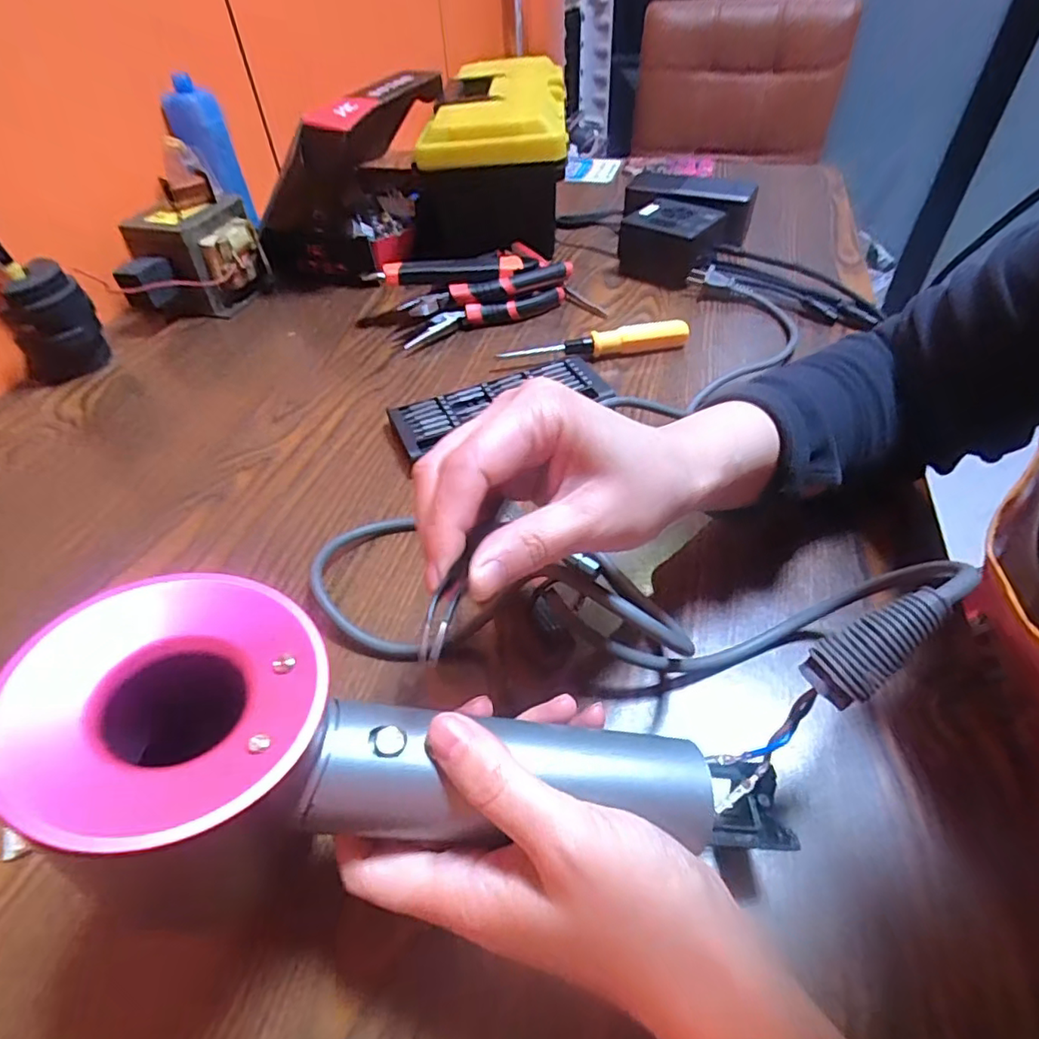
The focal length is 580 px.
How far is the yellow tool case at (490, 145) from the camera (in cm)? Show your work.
Edges: (489, 60), (489, 252)
Actual size ~ 20.5 cm
Apparent size = 252 - 60 = 192 px
Distance = focal length * actual size / apparent size = 580 * 20.5 / 192 = 61.9 cm
